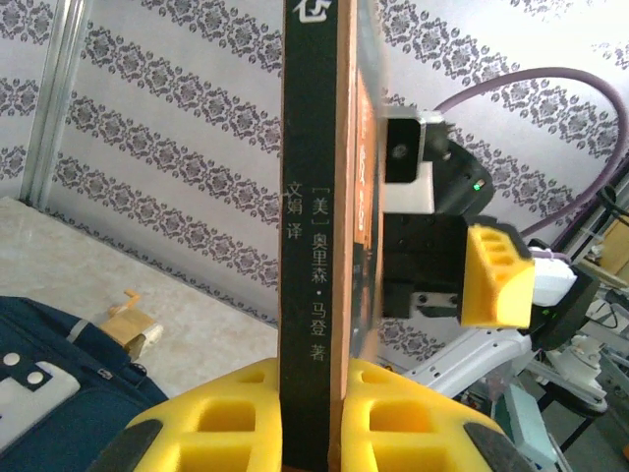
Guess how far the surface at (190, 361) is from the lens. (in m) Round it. 0.62m or so.
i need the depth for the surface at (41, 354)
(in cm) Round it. The camera is 45cm from the surface at (41, 354).
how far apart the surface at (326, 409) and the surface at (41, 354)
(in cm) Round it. It comes to 50cm.
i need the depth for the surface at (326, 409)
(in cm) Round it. The surface at (326, 409) sits about 7cm away.
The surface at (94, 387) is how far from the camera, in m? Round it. Maybe 0.45m.
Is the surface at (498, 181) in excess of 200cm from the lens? no
